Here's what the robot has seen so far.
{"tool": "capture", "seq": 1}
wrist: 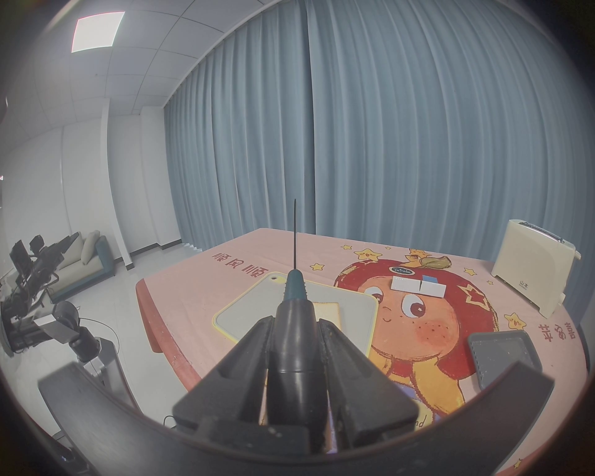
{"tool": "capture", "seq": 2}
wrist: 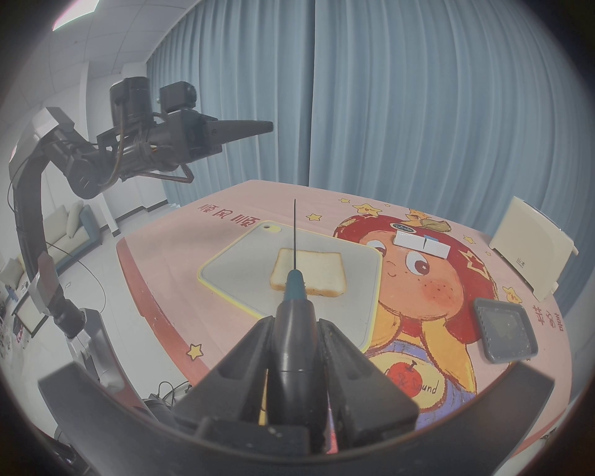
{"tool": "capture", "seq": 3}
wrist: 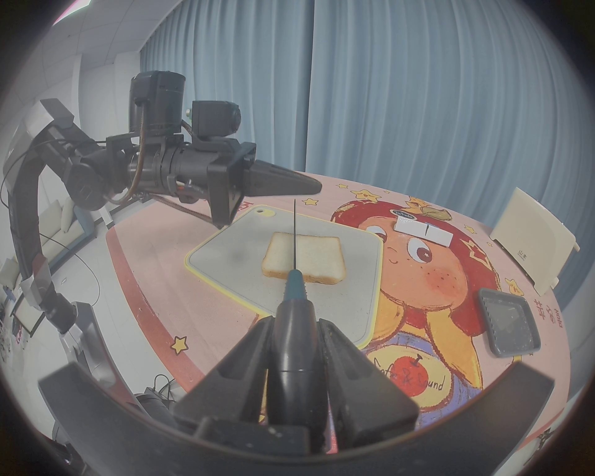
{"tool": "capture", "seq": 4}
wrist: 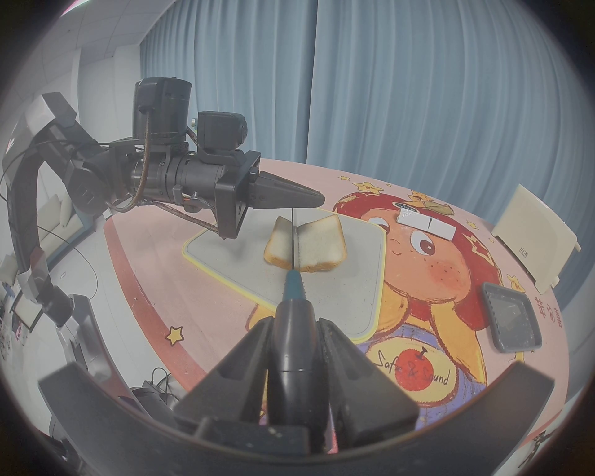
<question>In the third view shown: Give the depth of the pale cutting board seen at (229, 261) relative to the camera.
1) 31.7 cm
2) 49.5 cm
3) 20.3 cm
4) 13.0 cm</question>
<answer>3</answer>
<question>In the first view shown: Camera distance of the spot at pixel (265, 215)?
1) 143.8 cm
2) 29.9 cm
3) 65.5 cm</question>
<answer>1</answer>
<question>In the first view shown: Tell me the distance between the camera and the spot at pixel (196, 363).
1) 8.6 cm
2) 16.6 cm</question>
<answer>2</answer>
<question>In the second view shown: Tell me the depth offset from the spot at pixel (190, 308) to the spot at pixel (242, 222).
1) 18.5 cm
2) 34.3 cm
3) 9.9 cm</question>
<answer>1</answer>
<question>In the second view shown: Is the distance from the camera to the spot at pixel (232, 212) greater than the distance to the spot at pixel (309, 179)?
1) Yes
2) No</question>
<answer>2</answer>
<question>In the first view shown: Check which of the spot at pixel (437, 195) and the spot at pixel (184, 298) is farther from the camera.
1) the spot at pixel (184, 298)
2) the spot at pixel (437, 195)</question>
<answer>2</answer>
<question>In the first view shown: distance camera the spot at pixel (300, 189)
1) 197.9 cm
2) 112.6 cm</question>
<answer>2</answer>
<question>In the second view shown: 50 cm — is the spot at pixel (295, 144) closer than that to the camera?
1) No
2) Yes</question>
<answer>1</answer>
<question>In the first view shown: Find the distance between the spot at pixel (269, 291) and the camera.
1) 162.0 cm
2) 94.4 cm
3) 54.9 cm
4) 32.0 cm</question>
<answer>4</answer>
